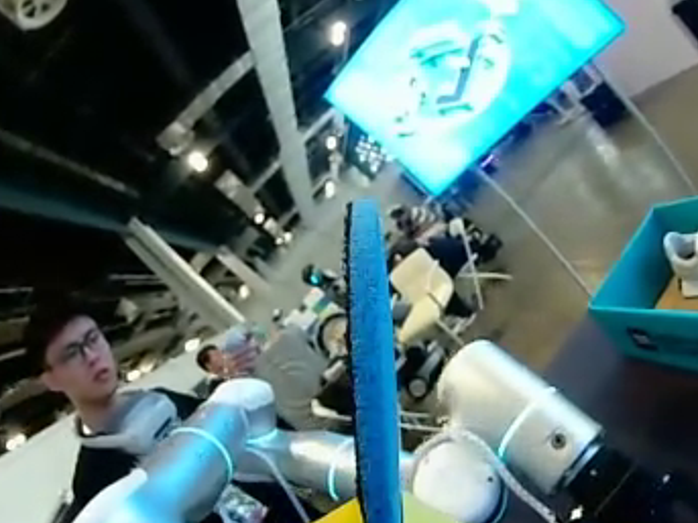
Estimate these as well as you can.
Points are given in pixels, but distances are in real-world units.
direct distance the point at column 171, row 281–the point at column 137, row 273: 77.0 cm
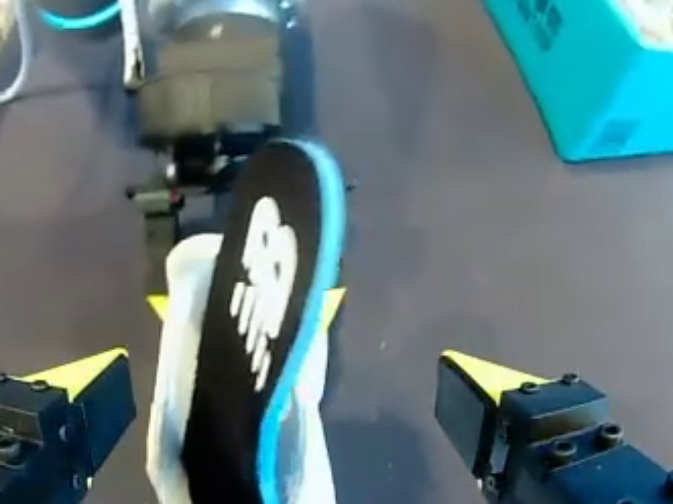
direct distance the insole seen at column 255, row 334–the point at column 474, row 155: 26.2 cm
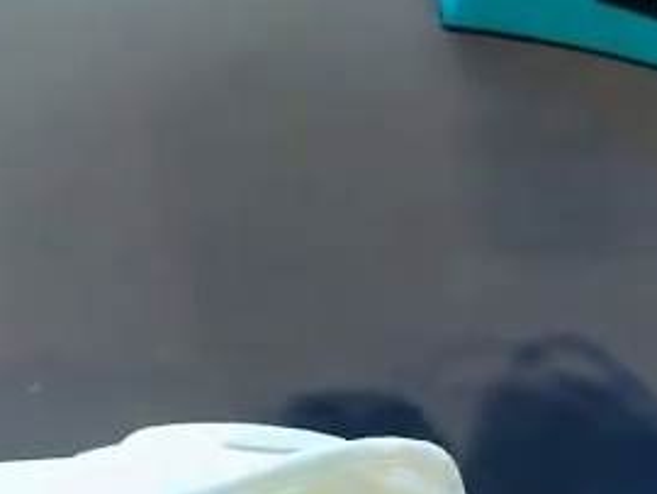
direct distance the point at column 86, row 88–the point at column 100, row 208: 7.7 cm
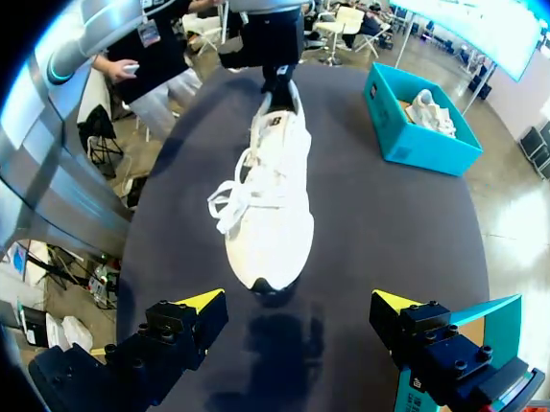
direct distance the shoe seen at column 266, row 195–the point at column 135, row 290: 39.6 cm
